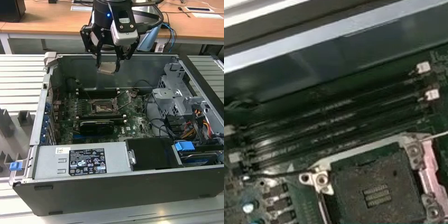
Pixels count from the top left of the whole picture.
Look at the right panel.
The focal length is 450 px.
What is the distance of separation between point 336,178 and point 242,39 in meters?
0.16

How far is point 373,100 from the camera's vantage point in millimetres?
329

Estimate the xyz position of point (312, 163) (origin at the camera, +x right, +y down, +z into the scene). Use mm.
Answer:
(-17, 38, 332)

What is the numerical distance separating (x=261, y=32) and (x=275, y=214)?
18.2cm

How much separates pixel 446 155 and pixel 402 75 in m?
0.07

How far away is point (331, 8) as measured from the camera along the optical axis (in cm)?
18.5

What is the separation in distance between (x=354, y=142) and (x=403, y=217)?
0.07m

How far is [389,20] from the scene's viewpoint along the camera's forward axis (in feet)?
0.61

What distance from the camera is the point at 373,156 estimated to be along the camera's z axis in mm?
326

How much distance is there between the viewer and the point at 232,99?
31.9 centimetres

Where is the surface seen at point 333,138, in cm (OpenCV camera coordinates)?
(-0.1, 1.9, 33.1)

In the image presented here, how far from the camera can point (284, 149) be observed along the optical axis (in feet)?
1.10

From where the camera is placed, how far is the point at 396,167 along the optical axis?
322 mm

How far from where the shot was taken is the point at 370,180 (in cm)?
32.4
